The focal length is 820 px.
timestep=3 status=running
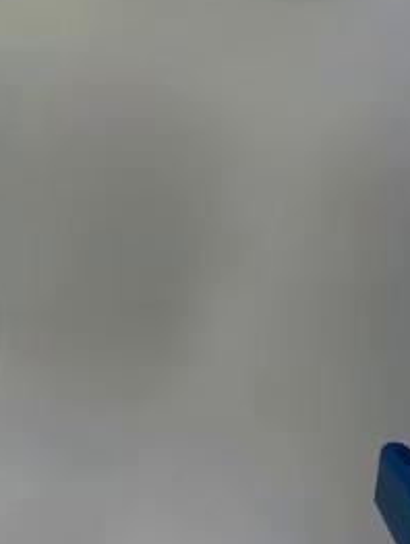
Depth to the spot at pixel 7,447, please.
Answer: Maybe 383 mm.
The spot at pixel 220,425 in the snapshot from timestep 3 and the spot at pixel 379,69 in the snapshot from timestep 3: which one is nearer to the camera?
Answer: The spot at pixel 220,425 in the snapshot from timestep 3.
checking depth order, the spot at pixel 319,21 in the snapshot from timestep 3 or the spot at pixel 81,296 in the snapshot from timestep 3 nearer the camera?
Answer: The nearer one is the spot at pixel 81,296 in the snapshot from timestep 3.
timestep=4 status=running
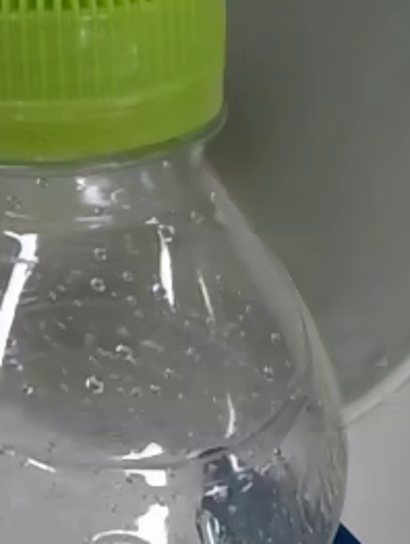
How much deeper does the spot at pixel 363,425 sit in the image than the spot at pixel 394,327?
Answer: My estimate is 220 mm.
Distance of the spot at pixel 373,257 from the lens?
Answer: 321 mm.
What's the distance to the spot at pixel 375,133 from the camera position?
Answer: About 333 mm.
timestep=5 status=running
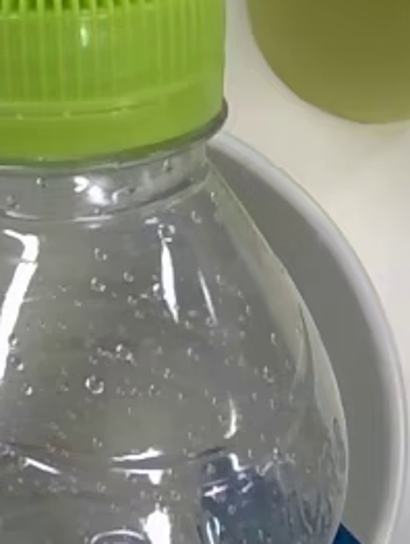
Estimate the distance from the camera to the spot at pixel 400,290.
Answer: Maybe 514 mm.
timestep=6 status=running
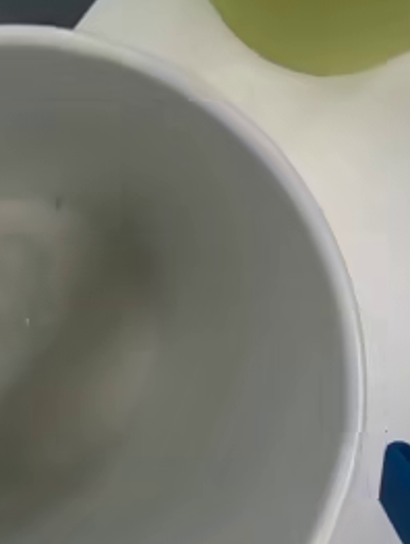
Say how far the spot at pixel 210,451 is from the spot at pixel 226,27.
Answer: I get 267 mm.
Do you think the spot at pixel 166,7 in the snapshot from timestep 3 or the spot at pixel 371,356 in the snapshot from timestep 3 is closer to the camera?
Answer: The spot at pixel 371,356 in the snapshot from timestep 3 sits closer.
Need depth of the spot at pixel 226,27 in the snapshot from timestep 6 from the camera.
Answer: About 490 mm.
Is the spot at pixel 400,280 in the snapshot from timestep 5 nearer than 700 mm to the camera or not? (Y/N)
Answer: Y
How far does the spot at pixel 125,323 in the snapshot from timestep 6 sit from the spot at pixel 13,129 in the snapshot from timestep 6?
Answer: Approximately 157 mm.
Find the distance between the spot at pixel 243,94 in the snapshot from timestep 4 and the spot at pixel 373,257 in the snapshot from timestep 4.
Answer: The distance is about 137 mm.
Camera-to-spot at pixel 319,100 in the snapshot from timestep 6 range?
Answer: The spot at pixel 319,100 in the snapshot from timestep 6 sits about 500 mm away.
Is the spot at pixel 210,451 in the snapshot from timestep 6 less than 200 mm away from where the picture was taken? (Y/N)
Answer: N
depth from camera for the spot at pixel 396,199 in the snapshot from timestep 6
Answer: Roughly 506 mm.
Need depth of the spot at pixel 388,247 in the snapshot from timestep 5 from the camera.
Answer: 514 mm.
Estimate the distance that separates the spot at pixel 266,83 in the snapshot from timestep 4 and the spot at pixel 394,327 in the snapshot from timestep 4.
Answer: roughly 160 mm
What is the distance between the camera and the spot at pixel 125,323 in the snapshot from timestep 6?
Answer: Depth: 435 mm.
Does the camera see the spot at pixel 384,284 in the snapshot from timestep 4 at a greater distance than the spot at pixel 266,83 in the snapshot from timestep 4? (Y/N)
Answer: N
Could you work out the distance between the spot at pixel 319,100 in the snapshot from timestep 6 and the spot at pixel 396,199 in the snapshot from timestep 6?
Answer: 75 mm or so.
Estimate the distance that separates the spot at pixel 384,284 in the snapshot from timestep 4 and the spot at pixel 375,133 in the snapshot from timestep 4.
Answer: Best guess: 66 mm.
